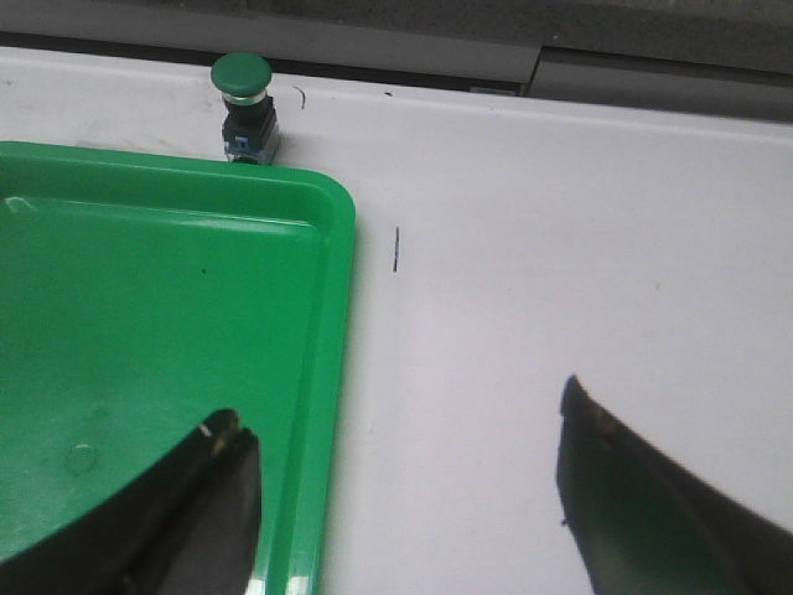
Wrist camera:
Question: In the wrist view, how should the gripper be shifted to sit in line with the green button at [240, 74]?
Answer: 10cm to the left and 6cm up, then it's aligned.

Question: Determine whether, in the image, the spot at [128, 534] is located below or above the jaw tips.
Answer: The spot at [128, 534] appears below the jaw tips in the image.

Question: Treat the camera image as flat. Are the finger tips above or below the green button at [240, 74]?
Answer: The finger tips appear below the green button at [240, 74] in the camera image.

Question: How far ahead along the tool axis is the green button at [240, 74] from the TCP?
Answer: Approximately 31cm.

